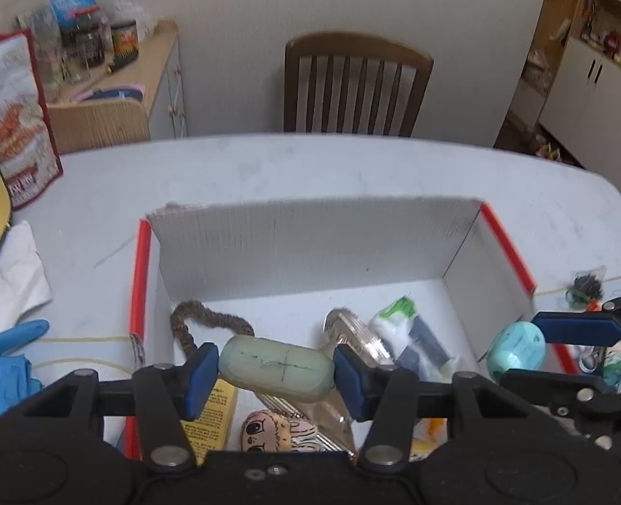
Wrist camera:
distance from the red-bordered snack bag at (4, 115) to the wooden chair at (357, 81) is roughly 0.97 m
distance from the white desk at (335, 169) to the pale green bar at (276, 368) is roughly 0.37 m
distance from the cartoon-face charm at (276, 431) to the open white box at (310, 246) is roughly 0.14 m
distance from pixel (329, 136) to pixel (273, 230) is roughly 0.30 m
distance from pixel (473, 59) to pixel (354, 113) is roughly 0.53 m
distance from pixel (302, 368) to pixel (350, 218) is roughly 0.16 m
